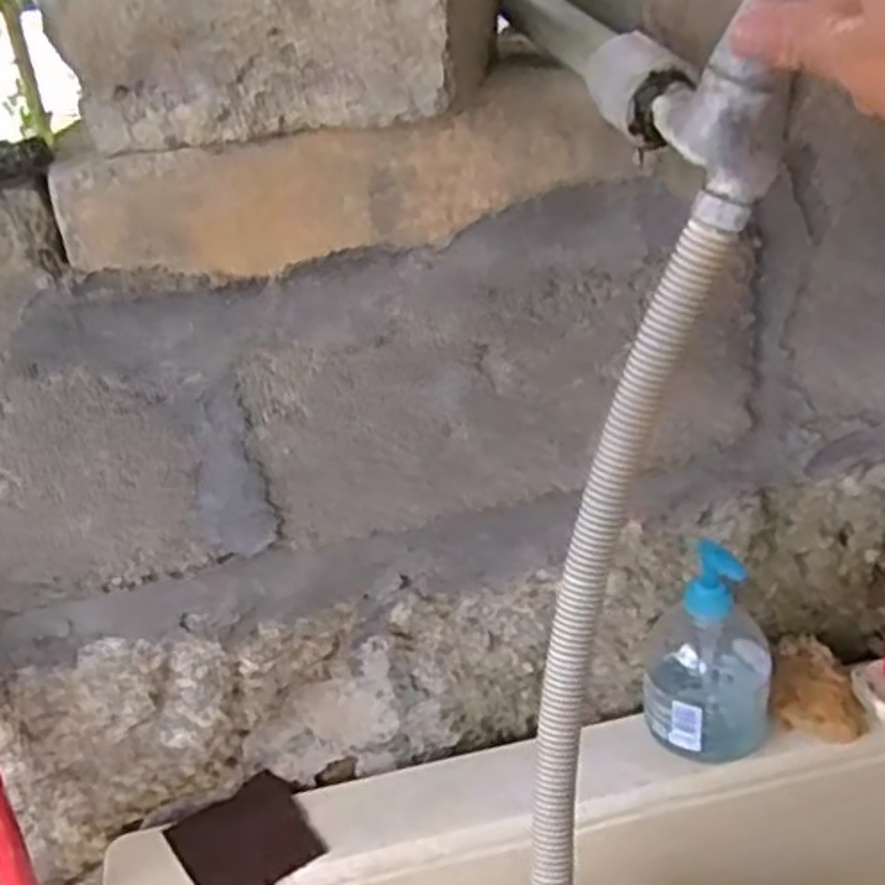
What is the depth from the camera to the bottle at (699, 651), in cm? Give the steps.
Opposite edges: (711, 540), (699, 762)
True size across the line of sight ~ 15.7 cm
Apparent size = sqrt((711 - 699)**2 + (762 - 540)**2) = 222 px
Focal length ~ 1010 px
Distance = focal length * true size / apparent size = 1010 * 15.7 / 222 = 71.4 cm
